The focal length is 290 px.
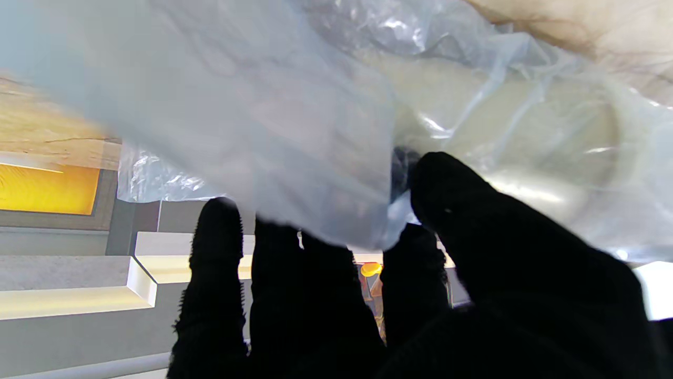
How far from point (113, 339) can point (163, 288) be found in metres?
0.074

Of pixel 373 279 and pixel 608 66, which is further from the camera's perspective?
pixel 373 279

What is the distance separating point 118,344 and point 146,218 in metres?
0.158

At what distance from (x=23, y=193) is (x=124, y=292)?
0.165 meters

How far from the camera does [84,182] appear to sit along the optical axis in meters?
0.373

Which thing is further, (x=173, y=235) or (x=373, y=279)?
(x=373, y=279)

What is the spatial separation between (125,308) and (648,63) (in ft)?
1.737

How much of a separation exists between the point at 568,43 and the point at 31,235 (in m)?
0.519

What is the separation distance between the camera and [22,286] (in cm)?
31.4

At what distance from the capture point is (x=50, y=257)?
334 millimetres

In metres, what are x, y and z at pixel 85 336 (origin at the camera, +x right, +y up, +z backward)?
(-0.295, -0.173, -0.333)

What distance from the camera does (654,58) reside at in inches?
5.83

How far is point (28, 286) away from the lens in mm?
316

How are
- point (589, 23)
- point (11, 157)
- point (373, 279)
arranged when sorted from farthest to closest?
point (373, 279) → point (11, 157) → point (589, 23)

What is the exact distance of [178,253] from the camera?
0.413 meters

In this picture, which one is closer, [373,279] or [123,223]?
[123,223]

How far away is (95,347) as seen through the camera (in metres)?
0.335

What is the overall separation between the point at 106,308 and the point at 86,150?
0.634 feet

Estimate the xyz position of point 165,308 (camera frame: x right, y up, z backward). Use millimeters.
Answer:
(-230, -161, -385)

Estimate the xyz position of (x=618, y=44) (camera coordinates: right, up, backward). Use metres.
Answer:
(0.141, 0.072, -0.139)

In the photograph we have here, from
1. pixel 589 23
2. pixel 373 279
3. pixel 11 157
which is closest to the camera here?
pixel 589 23

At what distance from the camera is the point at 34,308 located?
1.034ft

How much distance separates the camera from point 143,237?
0.394 m
